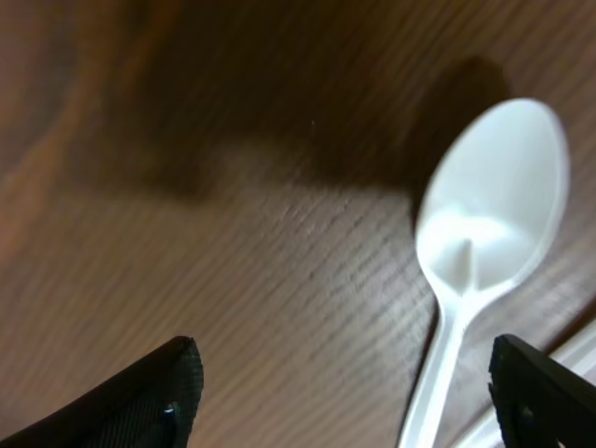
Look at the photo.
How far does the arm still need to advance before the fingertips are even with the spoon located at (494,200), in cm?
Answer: 4.2 centimetres from the fingertips.
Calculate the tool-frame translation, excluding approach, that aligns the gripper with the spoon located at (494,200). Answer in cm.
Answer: Go 4.7 centimetres right and 2.5 centimetres up.
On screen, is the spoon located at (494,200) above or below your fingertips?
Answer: The spoon located at (494,200) appears above the fingertips in the photo.
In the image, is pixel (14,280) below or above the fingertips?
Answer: In the image, pixel (14,280) is above the fingertips.
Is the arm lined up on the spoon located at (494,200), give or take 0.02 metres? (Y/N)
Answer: N
